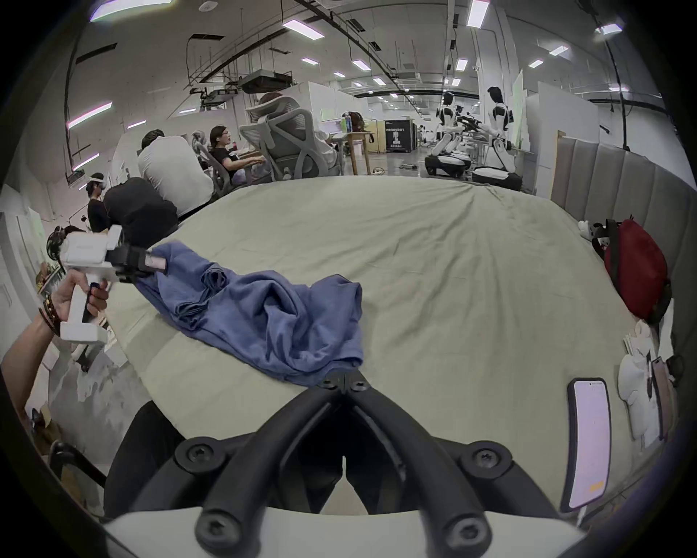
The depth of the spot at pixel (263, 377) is 194mm.
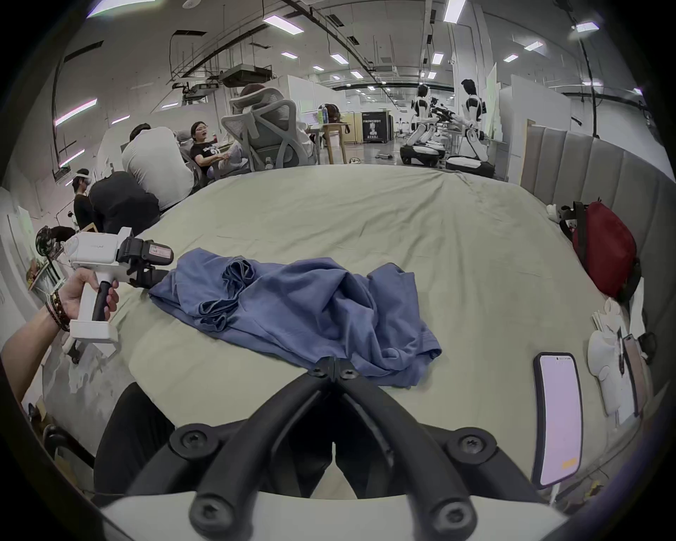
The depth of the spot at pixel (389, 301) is 197mm.
